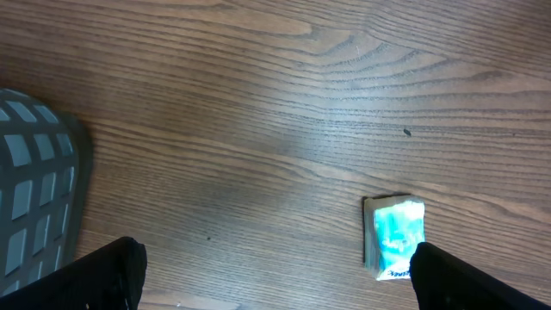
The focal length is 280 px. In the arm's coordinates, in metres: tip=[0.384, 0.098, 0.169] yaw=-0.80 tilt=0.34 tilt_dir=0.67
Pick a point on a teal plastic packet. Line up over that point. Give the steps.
Teal plastic packet: at (393, 213)
Spot straight below the gripper: (269, 169)
Error right in the picture ≈ 0.111 m
Error up in the picture ≈ -0.035 m
Picture right, in the arm's axes = (cos(yaw), sin(yaw)) = (cos(-0.80), sin(-0.80)) = (0.697, -0.717)
Picture up, in the arm's axes = (-sin(yaw), cos(yaw)) = (0.717, 0.697)
Move = error right × picture right + error up × picture up = 0.111 × (0.697, -0.717) + (-0.035) × (0.717, 0.697) = (0.052, -0.104) m
New position = tip + move = (0.384, 0.098) + (0.052, -0.104) = (0.436, -0.006) m
Distance to move = √(0.052² + (-0.104)²) = 0.116 m
Already lined up (within 0.02 m)? 0.116 ≥ 0.02, so no
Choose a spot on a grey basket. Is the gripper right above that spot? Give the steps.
Grey basket: at (45, 140)
Spot straight below the gripper: (269, 169)
Error right in the picture ≈ -0.150 m
Error up in the picture ≈ 0.032 m
Picture right, in the arm's axes = (cos(yaw), sin(yaw)) = (cos(-0.80), sin(-0.80)) = (0.697, -0.717)
Picture up, in the arm's axes = (-sin(yaw), cos(yaw)) = (0.717, 0.697)
Move = error right × picture right + error up × picture up = -0.150 × (0.697, -0.717) + 0.032 × (0.717, 0.697) = (-0.082, 0.130) m
New position = tip + move = (0.384, 0.098) + (-0.082, 0.130) = (0.302, 0.228) m
Distance to move = √((-0.082)² + 0.130²) = 0.154 m
Lined up (within 0.02 m)? 0.154 ≥ 0.02, so no
